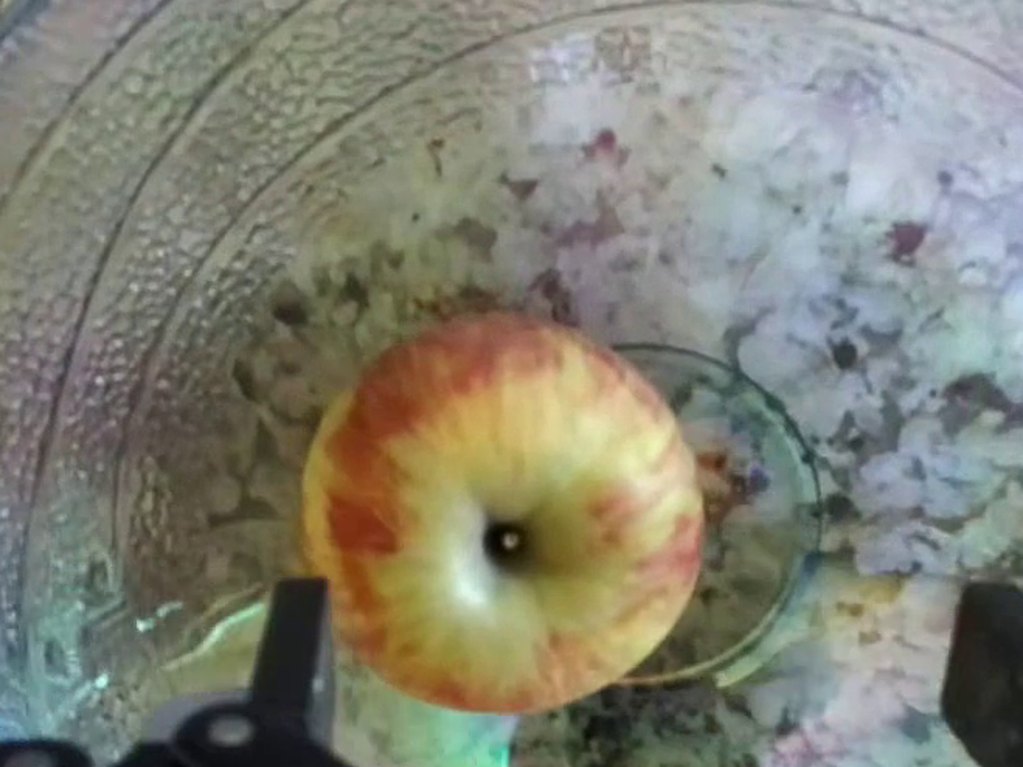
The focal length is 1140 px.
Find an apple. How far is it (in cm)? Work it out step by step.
Location: (499, 472)
Opposite edges: (430, 329), (574, 698)
Span in the image = √((574 − 430)² + (698 − 329)²) = 396 px
Actual span ≈ 7.7 cm
Depth = focal length × actual span ÷ span in the image = 1140 × 7.7 ÷ 396 = 22.2 cm
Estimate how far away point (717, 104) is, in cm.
25.5
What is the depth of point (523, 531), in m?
0.213
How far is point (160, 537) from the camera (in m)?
0.300
